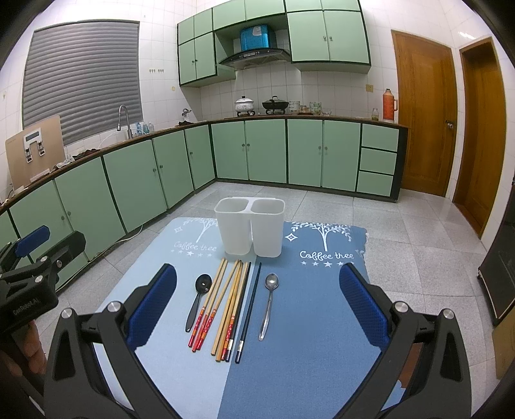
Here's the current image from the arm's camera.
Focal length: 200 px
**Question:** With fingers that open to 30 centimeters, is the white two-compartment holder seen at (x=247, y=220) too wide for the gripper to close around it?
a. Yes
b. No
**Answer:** b.

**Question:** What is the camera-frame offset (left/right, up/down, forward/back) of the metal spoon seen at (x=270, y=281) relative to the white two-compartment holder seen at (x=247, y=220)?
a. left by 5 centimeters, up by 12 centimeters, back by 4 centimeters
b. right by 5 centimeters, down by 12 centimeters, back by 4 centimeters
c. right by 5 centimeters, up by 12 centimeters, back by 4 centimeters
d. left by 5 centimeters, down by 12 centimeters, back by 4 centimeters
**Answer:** b.

